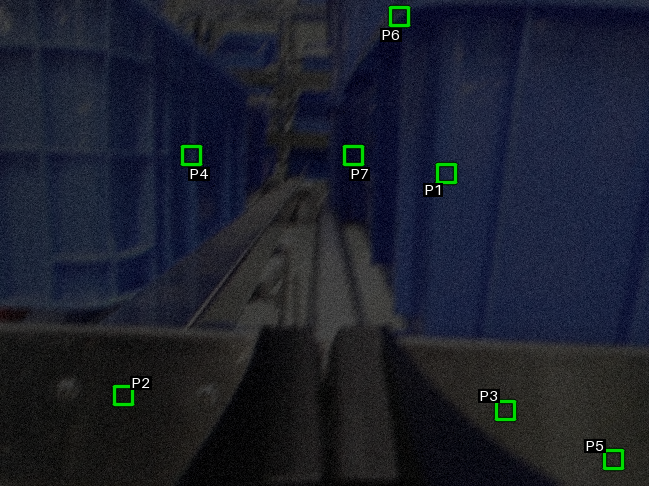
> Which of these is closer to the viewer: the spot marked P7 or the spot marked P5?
I'd say the spot marked P5.
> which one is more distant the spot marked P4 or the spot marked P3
The spot marked P4 is further away.
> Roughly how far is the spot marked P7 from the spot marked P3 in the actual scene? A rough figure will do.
approx 45 centimetres
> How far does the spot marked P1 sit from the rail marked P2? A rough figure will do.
Somewhere around 17 centimetres.
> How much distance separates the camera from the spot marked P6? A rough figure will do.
It's 20 centimetres away.
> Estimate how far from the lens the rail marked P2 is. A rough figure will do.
About 21 centimetres from the camera.
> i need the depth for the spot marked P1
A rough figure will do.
The camera is 22 centimetres from the spot marked P1.
